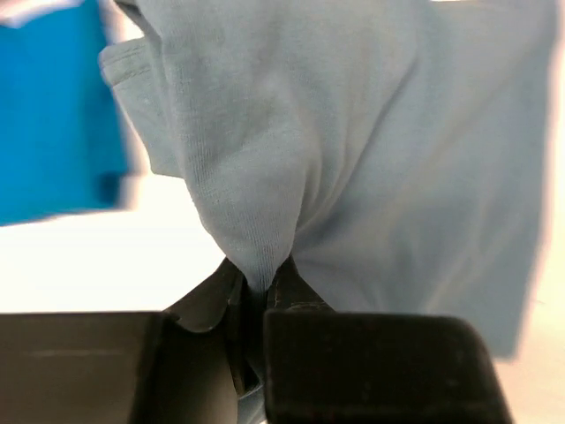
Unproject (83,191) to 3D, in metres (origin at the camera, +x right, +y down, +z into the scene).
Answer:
(-0.172, -0.022, 0.307)

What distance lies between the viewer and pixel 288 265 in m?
0.117

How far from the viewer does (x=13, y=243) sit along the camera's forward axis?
1.316 feet

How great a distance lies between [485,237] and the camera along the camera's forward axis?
0.237 metres

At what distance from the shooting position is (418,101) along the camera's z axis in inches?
8.65

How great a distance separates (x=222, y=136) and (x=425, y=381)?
0.118 meters

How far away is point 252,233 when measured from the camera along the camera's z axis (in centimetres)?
11.8

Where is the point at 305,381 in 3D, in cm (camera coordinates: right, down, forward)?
(0.3, 1.5, 3.1)

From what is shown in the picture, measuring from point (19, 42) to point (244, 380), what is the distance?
40.6 cm

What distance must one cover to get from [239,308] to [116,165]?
27.6 centimetres

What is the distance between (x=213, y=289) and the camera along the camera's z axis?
0.096 m

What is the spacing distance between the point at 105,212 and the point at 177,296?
0.382ft

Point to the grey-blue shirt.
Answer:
(353, 133)

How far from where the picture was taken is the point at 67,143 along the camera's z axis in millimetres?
309

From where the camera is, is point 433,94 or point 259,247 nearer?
point 259,247

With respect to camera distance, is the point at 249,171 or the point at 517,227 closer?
the point at 249,171

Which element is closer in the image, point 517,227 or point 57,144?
point 517,227

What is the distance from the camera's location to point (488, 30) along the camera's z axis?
22.5 cm
